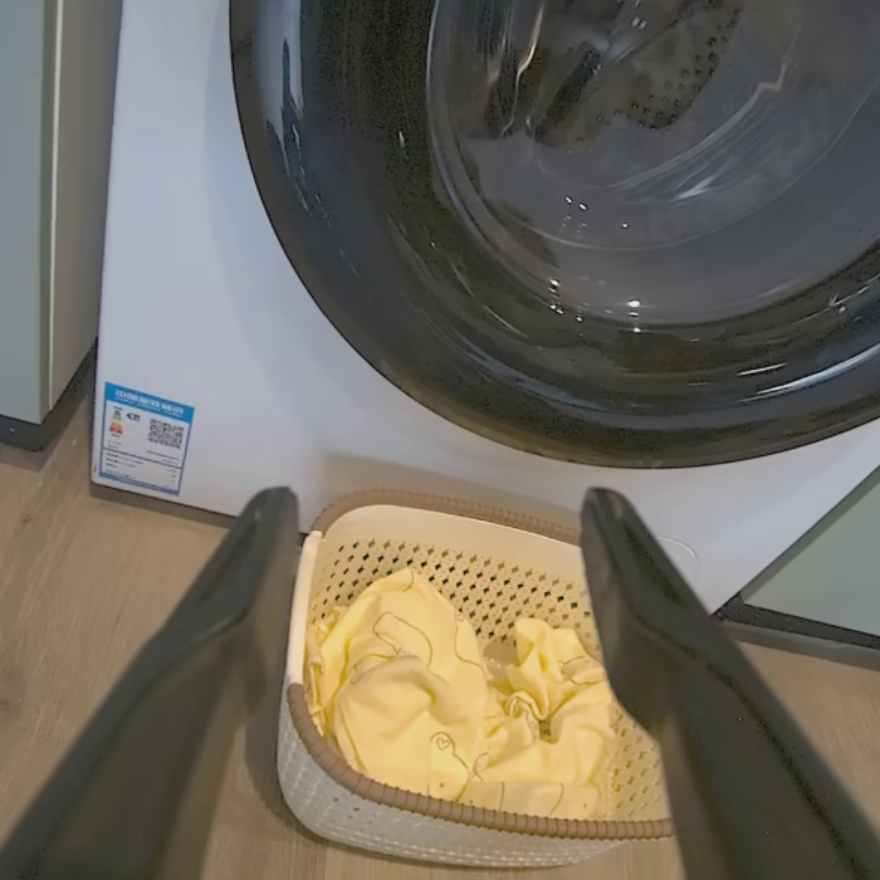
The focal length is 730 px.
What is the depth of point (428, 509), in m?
0.576
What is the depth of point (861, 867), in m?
0.052
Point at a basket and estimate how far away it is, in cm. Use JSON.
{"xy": [495, 555], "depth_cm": 60.5}
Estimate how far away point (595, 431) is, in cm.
50.0
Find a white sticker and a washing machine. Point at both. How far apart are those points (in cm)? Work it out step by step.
White sticker: pixel (143, 421), depth ≈ 57.2 cm
Washing machine: pixel (615, 172), depth ≈ 44.3 cm
Gap across the image ≈ 37.1 cm
Depth gap = 57.2 - 44.3 = 12.9 cm
Total distance = sqrt(gap across the image^2 + depth gap^2) = sqrt(37.1^2 + 12.9^2) = 39.3 cm
